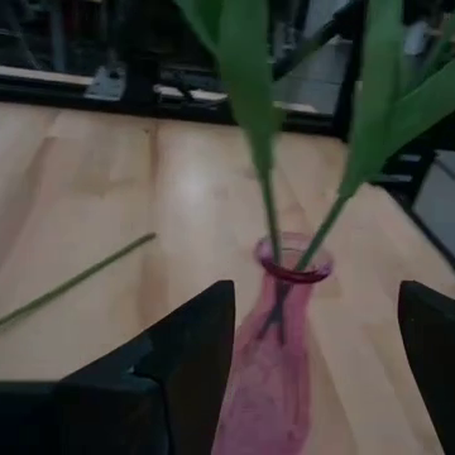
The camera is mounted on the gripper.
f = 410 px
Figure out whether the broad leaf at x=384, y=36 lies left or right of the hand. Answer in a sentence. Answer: Relative to my fingers, the broad leaf at x=384, y=36 is on my right.
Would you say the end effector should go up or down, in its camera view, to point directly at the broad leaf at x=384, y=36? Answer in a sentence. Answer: For the fingers to point right at the broad leaf at x=384, y=36, the wrist-cam view says move up.
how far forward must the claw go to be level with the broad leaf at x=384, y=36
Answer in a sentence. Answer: The fingertips would draw even with the broad leaf at x=384, y=36 after a forward move of 6.9 cm.
